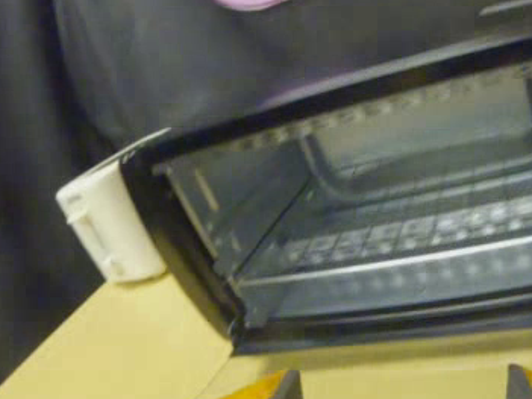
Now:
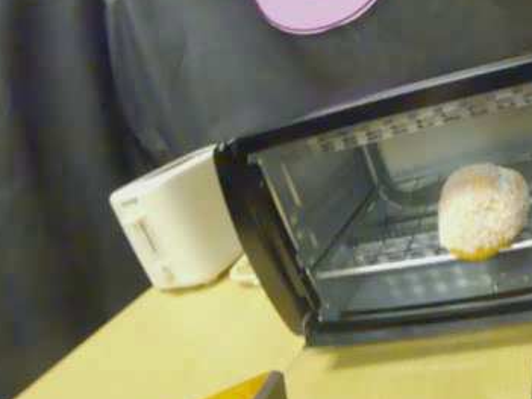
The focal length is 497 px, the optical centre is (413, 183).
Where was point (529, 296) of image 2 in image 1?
[460, 306]
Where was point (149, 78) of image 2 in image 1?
[99, 63]
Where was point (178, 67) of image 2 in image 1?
[126, 50]
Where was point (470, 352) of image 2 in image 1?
[399, 365]
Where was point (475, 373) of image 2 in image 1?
[404, 388]
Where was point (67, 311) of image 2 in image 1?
[28, 310]
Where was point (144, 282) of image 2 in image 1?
[98, 277]
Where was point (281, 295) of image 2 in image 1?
[204, 302]
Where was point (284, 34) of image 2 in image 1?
[230, 11]
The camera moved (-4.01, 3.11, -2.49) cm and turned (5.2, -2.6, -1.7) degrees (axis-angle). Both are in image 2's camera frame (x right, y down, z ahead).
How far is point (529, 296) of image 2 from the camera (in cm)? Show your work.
Same point in image 1: (460, 306)
Lens distortion: too large to triangulate
Depth by eye ~ 31.7 cm
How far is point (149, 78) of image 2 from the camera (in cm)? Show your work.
Same point in image 1: (99, 63)
Lens distortion: too large to triangulate
Depth by eye ~ 89.9 cm
